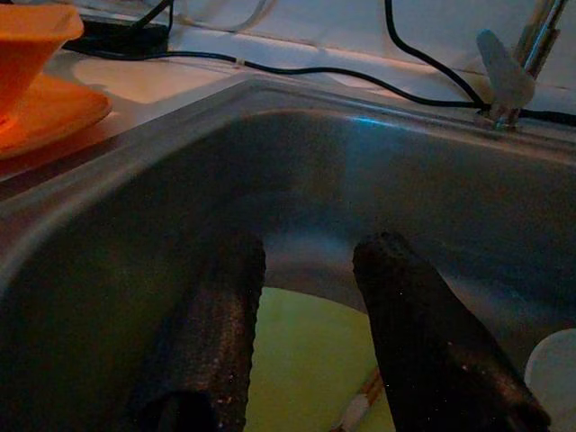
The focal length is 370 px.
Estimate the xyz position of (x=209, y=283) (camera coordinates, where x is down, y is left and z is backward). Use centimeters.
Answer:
(1.4, 1.6, -7.2)

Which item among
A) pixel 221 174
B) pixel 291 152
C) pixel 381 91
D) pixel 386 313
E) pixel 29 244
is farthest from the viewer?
pixel 381 91

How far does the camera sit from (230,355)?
6.1 cm

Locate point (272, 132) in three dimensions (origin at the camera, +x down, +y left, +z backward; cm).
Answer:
(-7.2, 1.5, -33.0)

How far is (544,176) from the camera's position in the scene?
31.9 cm

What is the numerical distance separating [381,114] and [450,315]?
0.312 metres

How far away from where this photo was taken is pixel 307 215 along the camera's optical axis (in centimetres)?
38.3

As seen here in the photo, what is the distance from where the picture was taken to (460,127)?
341 mm

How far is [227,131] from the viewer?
29.1cm

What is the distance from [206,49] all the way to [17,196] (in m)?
0.343

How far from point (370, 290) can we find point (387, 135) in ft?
0.923

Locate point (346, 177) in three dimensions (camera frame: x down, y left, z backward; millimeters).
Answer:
(-35, -59, -367)

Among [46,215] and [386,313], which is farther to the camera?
[46,215]

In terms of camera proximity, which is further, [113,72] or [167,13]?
[167,13]

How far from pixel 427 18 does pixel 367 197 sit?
190 mm

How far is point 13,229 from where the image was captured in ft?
0.472

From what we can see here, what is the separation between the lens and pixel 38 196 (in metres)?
0.164

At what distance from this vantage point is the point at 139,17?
45.3 centimetres

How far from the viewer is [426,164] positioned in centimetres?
34.5

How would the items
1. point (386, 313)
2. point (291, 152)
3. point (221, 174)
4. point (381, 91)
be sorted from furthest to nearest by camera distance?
point (381, 91) → point (291, 152) → point (221, 174) → point (386, 313)

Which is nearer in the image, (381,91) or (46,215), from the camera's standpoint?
(46,215)

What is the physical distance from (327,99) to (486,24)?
0.557ft

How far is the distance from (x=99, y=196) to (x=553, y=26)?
37.8cm
